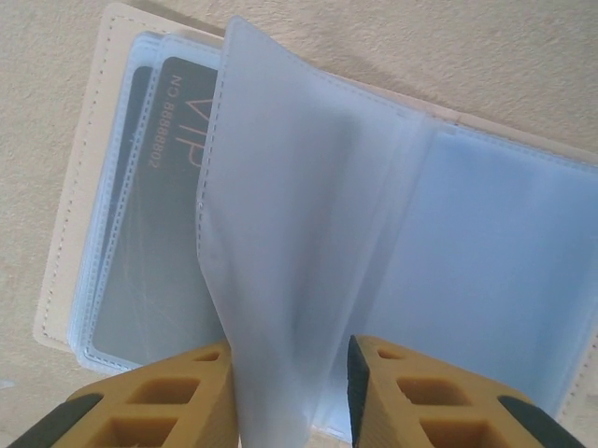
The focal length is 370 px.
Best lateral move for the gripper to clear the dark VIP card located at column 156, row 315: right.
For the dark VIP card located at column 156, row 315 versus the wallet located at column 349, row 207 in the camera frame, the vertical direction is down.
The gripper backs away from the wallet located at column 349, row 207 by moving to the left.
